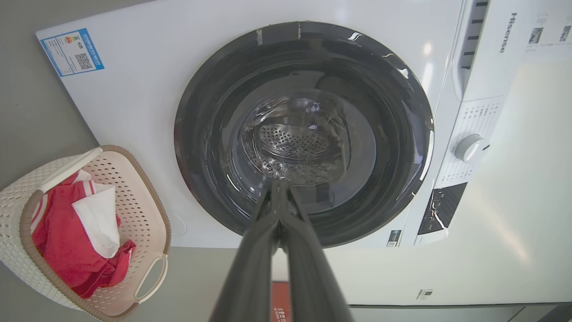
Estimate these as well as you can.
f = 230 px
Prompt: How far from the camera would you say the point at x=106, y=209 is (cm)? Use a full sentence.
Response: From where the picture was taken, the point at x=106, y=209 is about 39 cm away.

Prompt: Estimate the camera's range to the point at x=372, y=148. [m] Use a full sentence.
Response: From the lens, the point at x=372, y=148 is about 0.42 m away.

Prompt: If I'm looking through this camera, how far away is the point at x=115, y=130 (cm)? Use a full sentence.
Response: The estimated depth of the point at x=115, y=130 from the camera is 44 cm.

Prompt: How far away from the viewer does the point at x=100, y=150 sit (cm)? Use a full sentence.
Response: The point at x=100, y=150 is at a depth of 35 cm.

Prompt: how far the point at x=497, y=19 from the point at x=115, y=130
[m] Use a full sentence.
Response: The distance of the point at x=497, y=19 from the point at x=115, y=130 is about 0.67 m.

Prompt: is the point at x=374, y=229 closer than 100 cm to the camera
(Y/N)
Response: Y.

